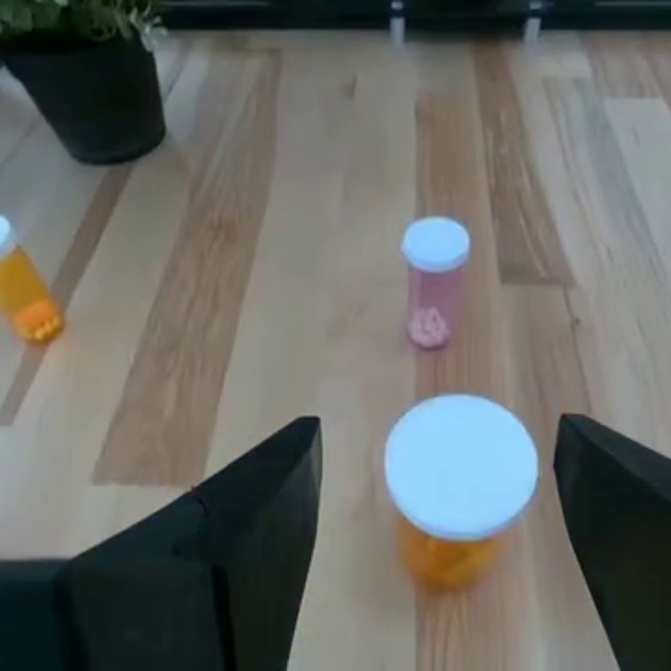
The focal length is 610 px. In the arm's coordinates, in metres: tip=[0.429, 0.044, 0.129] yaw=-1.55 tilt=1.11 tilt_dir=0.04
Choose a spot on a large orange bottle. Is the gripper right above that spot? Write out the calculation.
Large orange bottle: at (461, 489)
Where the gripper would land: (424, 658)
Offset right in the picture ≈ 0.011 m
Offset up in the picture ≈ 0.026 m
Picture right, in the arm's axes = (cos(yaw), sin(yaw)) = (cos(-1.55), sin(-1.55)) = (0.021, -1.000)
Picture up, in the arm's axes = (-sin(yaw), cos(yaw)) = (1.000, 0.021)
Move = offset right · picture right + offset up · picture up = 0.011 · (0.021, -1.000) + 0.026 · (1.000, 0.021) = (0.026, -0.010) m
New position = tip + move = (0.429, 0.044) + (0.026, -0.010) = (0.455, 0.034) m
Length of the move = √(0.026² + (-0.010)²) = 0.028 m
Lined up (within 0.02 m)? 0.028 ≥ 0.02, so no
